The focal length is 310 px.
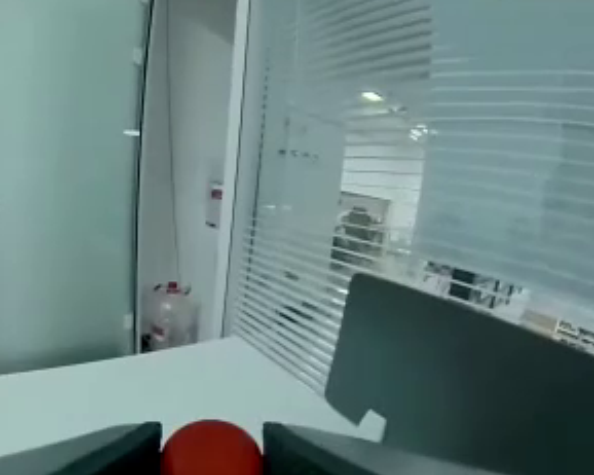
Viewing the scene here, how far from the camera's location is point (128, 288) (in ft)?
4.719

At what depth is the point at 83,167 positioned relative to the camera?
1193 mm

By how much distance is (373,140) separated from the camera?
0.543m

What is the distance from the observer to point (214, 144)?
198.2 cm

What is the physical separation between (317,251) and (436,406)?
34.0 centimetres

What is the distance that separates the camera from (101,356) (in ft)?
4.421

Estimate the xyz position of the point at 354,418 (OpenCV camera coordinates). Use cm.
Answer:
(10.6, 28.8, 46.6)

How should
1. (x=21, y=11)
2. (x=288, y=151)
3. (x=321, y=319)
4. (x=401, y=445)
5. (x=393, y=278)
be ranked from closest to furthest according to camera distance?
(x=401, y=445) → (x=393, y=278) → (x=321, y=319) → (x=288, y=151) → (x=21, y=11)

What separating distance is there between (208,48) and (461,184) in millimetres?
2002

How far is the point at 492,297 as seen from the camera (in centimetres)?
41.5

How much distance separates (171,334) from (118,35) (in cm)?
170.3

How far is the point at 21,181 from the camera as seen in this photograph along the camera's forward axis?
0.984 meters

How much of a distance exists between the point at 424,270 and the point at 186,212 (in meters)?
1.675

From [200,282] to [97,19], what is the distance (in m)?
1.609

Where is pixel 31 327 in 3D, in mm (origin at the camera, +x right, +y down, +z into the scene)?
(-1225, 414, 1060)

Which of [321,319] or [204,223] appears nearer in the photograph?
[321,319]

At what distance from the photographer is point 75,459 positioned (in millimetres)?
51

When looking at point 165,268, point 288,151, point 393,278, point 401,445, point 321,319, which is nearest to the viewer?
point 401,445

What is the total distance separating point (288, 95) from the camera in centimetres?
67.0

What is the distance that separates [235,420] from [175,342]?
1500 millimetres

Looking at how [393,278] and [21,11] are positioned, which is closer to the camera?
[393,278]

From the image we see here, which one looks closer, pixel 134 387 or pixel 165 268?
pixel 134 387

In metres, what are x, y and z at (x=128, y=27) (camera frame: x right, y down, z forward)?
(-0.767, -1.089, 1.259)
